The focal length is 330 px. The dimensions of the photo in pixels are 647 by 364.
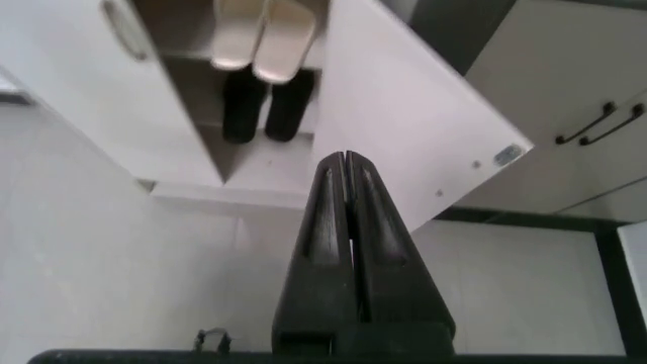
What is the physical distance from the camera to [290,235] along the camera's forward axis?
1.055m

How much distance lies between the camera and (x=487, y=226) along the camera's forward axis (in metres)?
1.142

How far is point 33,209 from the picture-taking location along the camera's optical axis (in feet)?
3.389

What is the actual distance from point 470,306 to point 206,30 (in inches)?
40.72

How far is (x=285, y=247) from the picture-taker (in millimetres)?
1041

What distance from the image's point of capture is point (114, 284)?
3.187ft

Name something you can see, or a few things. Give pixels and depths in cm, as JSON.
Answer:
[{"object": "black slippers", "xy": [288, 107], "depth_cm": 78.3}, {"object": "pale floor", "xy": [91, 233], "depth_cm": 101.5}]

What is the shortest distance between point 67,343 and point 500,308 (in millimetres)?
1263

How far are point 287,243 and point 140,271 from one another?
44.8 cm

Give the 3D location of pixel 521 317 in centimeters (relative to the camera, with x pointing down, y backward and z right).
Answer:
(42.4, -101.8, 61.9)

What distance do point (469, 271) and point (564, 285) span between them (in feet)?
1.045

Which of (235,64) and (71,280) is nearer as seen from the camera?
(235,64)

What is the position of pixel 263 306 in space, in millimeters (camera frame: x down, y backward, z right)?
(371, -975, -173)

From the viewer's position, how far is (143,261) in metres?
0.996

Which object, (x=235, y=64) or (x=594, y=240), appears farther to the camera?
(x=594, y=240)

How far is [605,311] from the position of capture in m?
1.066

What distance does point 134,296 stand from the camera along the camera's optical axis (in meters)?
0.963
